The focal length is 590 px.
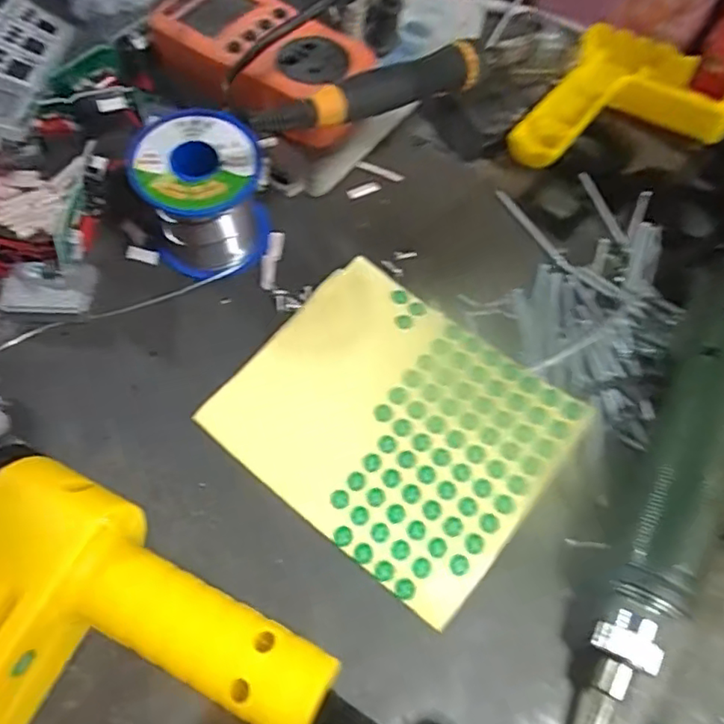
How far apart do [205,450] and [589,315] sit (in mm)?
227

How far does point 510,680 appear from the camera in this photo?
0.841 feet

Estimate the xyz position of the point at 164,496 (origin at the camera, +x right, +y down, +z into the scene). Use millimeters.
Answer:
(-95, 65, 277)

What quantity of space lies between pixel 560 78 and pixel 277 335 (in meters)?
0.28

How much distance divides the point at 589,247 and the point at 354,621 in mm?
264

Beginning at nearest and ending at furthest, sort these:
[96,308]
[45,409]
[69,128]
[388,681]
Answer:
1. [388,681]
2. [45,409]
3. [96,308]
4. [69,128]

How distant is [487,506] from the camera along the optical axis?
0.917 ft

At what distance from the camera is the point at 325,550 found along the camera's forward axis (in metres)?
0.27

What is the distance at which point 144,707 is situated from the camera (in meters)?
0.23

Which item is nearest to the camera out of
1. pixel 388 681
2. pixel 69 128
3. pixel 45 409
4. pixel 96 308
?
pixel 388 681

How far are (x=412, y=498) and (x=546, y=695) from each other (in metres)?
0.10

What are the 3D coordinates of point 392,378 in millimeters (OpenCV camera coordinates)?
(16, 9, 308)

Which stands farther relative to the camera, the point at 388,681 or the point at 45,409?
the point at 45,409

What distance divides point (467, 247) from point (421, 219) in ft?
0.11

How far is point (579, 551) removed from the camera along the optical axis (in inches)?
11.02

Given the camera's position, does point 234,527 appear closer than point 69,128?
Yes

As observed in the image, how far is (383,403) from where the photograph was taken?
0.30 metres

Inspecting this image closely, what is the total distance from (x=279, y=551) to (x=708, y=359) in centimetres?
22.5

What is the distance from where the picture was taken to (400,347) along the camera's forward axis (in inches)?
12.38

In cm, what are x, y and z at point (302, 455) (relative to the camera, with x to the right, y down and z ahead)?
(-3.0, 4.6, 28.8)

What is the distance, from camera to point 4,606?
0.668ft

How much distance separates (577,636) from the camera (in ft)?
0.87

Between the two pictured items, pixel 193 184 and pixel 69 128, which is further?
pixel 69 128
